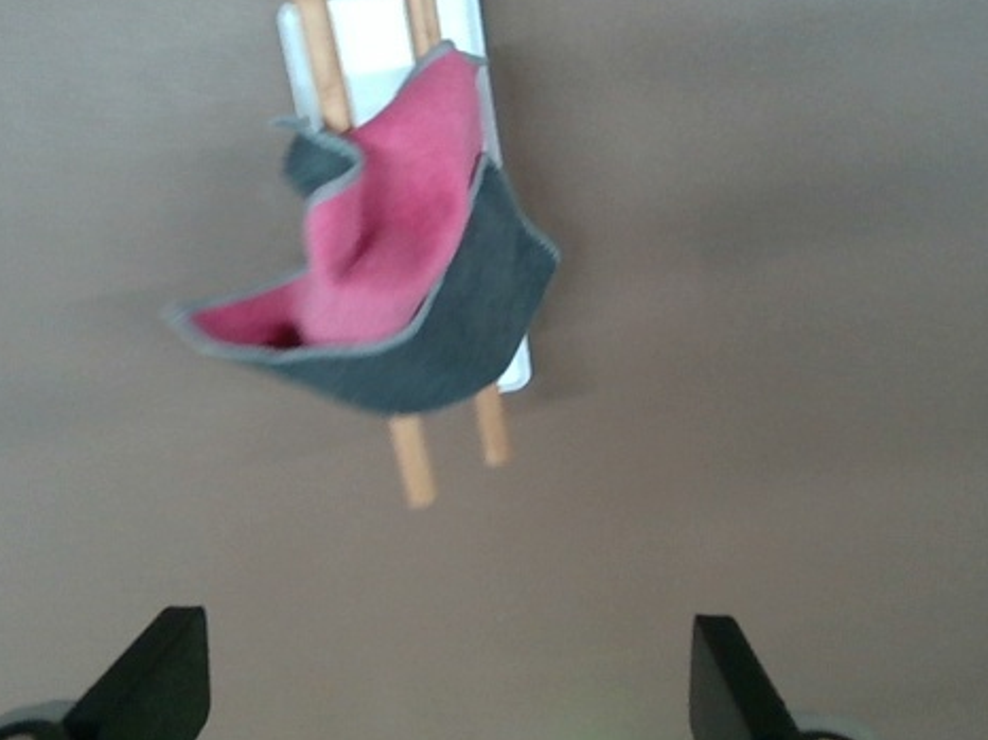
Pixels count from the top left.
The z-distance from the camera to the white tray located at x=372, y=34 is 44.3 centimetres.
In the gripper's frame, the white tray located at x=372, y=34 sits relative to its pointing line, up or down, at 20.8 centimetres up.
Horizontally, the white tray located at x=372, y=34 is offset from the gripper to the left.
